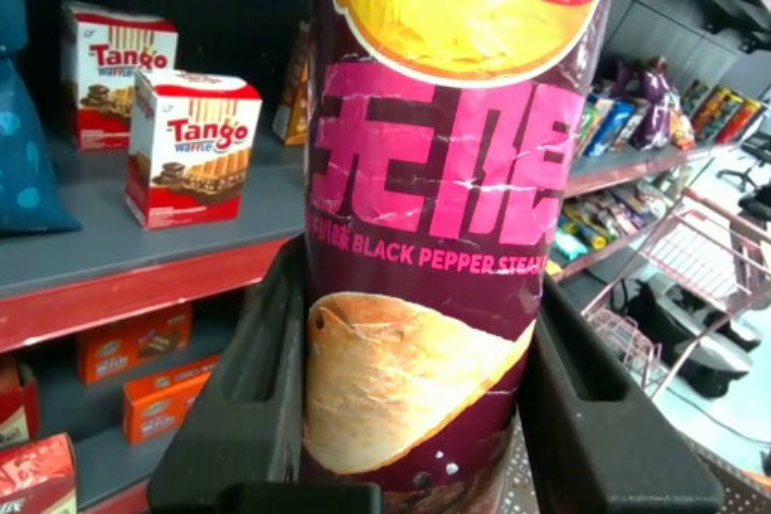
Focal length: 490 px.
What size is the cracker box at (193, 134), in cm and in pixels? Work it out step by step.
Actual size: about 14.2 cm
Edge pixels: (185, 224), (200, 75)
Apparent size = sqrt((200 - 185)^2 + (224 - 75)^2) = 150 px
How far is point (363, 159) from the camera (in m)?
0.080
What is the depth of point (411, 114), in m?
0.075
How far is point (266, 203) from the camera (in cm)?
56.4
